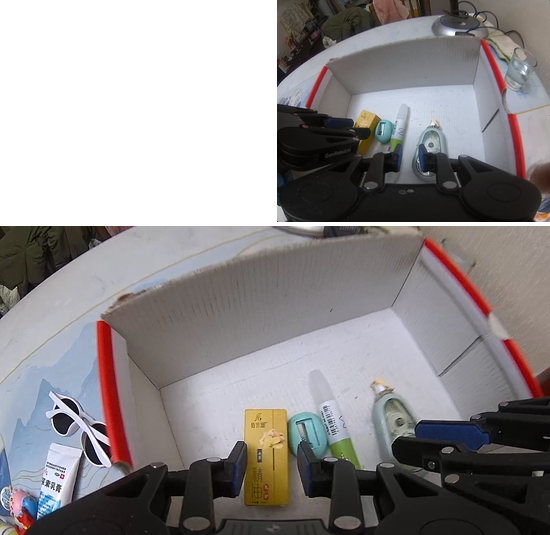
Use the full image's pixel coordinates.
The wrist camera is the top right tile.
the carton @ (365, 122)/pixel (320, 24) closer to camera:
carton @ (365, 122)
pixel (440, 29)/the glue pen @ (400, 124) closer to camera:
glue pen @ (400, 124)
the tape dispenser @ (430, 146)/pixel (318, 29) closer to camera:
tape dispenser @ (430, 146)
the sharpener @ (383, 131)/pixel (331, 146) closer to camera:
pixel (331, 146)
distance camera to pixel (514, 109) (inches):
8
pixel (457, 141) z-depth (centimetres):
21
